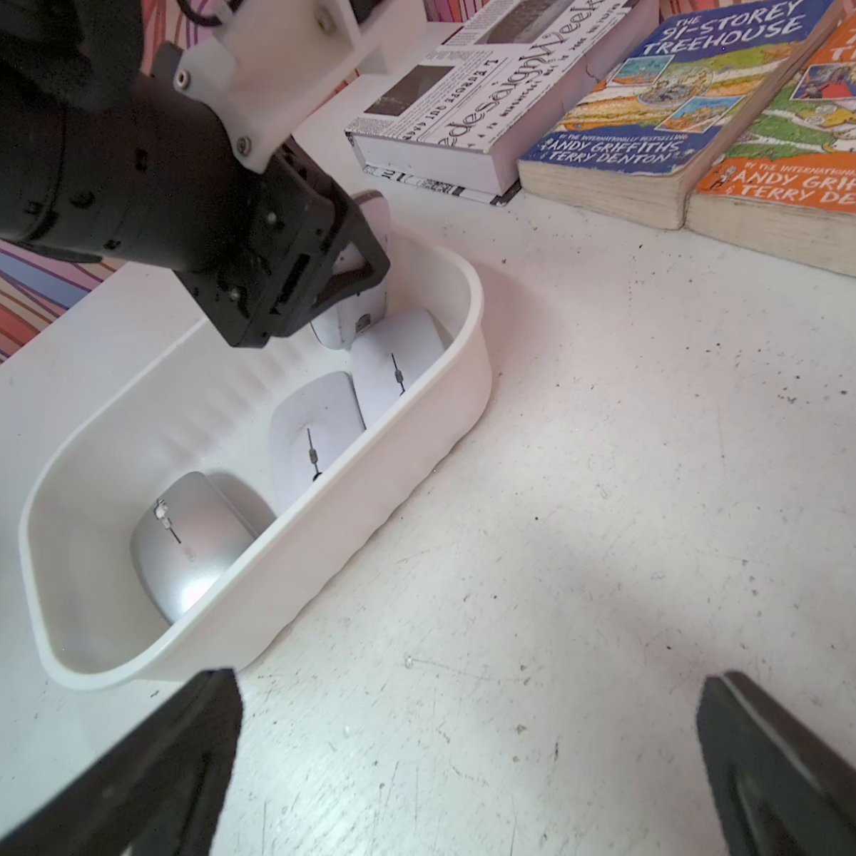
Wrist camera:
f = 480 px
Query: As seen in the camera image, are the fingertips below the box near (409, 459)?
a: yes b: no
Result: a
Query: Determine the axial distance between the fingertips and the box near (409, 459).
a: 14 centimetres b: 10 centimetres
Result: a
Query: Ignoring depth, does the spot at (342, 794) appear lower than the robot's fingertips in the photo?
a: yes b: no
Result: a
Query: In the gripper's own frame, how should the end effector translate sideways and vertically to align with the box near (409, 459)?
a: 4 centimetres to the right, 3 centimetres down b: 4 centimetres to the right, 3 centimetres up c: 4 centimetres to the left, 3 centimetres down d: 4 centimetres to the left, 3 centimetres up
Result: c
